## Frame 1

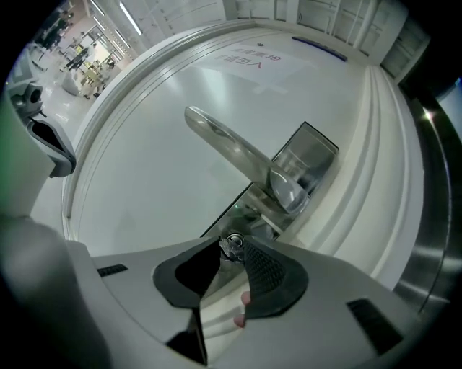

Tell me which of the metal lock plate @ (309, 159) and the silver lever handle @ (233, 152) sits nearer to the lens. The silver lever handle.
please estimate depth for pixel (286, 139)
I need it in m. Approx. 0.142 m.
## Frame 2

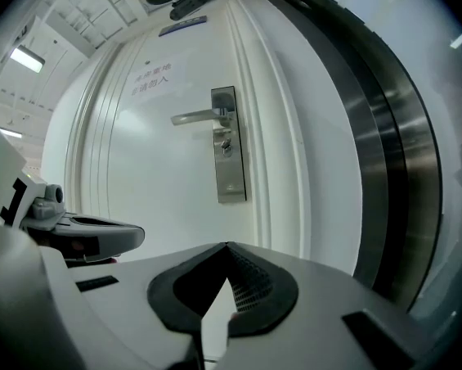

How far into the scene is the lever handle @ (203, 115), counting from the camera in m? Approx. 0.246 m.
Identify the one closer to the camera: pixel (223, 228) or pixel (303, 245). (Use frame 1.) Pixel (303, 245).
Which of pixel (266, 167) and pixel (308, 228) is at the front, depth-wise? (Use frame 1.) Pixel (266, 167).
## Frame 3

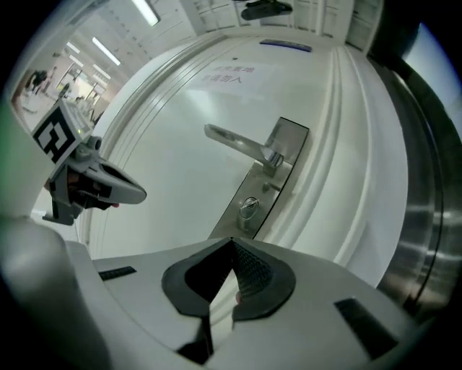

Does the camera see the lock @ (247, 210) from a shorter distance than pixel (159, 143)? Yes.
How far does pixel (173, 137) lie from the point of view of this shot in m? Approx. 0.279 m.
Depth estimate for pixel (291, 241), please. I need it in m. Approx. 0.131 m.
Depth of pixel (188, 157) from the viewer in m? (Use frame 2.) Approx. 0.317 m.
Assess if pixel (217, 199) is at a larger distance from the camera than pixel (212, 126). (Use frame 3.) Yes.
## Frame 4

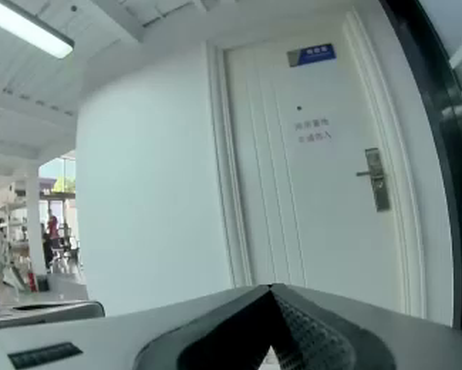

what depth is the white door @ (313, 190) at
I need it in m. Approx. 1.065 m.
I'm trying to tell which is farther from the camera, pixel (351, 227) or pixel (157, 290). Pixel (157, 290).
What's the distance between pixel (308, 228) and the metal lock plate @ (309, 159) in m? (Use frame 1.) Approx. 0.089 m.
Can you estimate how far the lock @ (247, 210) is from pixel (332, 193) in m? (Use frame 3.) Approx. 0.135 m.
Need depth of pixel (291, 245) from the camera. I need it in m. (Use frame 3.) Approx. 0.129 m.
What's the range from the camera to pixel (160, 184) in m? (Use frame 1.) Approx. 0.161 m.
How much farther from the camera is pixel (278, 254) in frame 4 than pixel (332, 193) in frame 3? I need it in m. 0.990 m.
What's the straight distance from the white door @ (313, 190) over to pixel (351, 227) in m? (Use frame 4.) Approx. 0.278 m.
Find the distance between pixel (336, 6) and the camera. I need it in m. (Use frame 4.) Approx. 1.042 m.
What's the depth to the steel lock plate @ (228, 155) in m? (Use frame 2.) Approx. 0.296 m.
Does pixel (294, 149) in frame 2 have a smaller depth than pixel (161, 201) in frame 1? No.
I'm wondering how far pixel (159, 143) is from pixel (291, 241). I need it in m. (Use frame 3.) Approx. 0.406 m.
